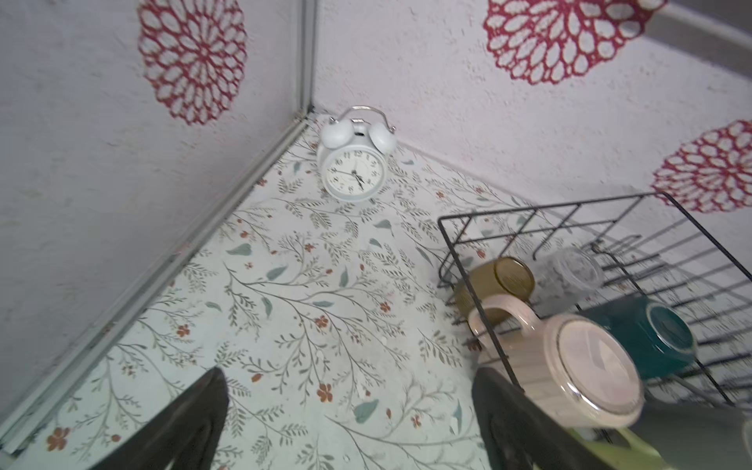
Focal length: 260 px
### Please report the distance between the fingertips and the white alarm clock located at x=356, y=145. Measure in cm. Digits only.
30.8

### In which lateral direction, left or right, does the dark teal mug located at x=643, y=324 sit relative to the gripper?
right

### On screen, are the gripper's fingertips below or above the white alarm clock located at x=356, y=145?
below

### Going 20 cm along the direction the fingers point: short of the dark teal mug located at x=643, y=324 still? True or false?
false

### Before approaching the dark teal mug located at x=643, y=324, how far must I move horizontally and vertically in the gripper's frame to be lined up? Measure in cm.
28.1 right and 10.3 down

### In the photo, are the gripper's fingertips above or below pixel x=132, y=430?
above

